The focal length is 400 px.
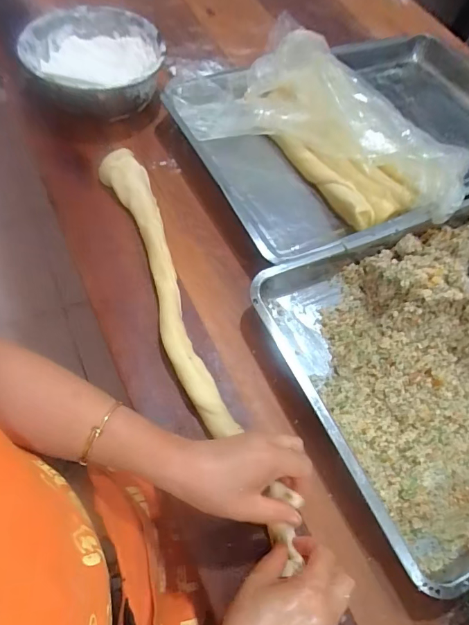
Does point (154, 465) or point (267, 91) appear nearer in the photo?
point (154, 465)

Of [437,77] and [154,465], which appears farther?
[437,77]

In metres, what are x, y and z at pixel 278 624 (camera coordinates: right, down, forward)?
(0.034, 0.244, 0.280)

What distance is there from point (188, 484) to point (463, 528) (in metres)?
0.300

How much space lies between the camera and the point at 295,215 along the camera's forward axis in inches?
25.19

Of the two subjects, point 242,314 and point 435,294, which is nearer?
point 435,294

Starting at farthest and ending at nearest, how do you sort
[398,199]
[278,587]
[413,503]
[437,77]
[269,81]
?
[437,77]
[269,81]
[398,199]
[413,503]
[278,587]

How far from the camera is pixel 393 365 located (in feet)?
1.548

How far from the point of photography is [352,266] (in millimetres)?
562

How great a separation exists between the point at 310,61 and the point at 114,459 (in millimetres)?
683

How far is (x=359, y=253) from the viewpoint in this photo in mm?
560

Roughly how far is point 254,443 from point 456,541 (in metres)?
0.247

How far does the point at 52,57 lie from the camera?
76.6 centimetres

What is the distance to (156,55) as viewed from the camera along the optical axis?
2.466 ft

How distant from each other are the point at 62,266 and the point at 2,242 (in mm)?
288

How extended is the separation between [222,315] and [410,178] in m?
0.353

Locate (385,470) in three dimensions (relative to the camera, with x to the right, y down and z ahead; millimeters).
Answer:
(168, 178, 422)

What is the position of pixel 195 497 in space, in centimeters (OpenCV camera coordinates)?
(-3.4, 15.9, 31.8)

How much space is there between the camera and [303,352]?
0.496 metres

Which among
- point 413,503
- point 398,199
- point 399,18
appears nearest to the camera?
point 413,503

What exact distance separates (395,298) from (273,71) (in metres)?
0.450

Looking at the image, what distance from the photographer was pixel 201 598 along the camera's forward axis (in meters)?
0.396

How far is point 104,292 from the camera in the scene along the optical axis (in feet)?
1.737
